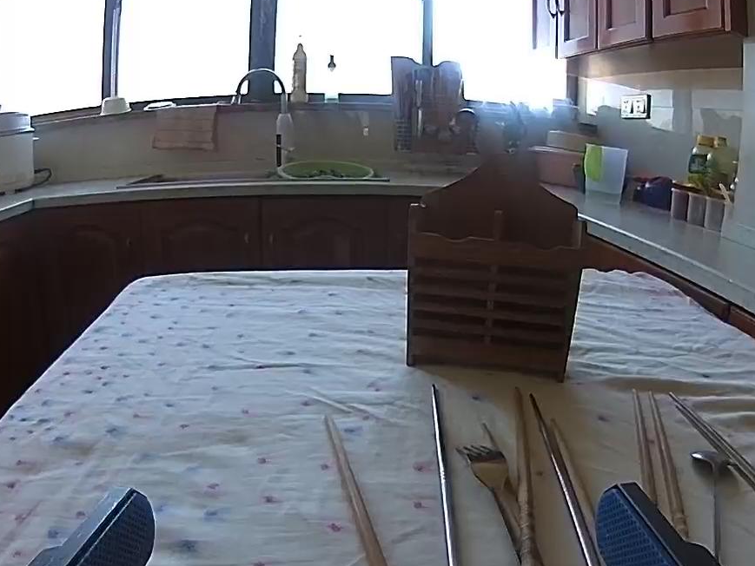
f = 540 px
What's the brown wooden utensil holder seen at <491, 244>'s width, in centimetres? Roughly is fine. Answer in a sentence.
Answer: Width-wise, the brown wooden utensil holder seen at <491, 244> comes in at 14 cm.
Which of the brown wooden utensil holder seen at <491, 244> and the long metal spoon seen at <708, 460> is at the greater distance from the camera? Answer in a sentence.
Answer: Comparing how far the brown wooden utensil holder seen at <491, 244> and the long metal spoon seen at <708, 460> are from the camera, the farther is the brown wooden utensil holder.
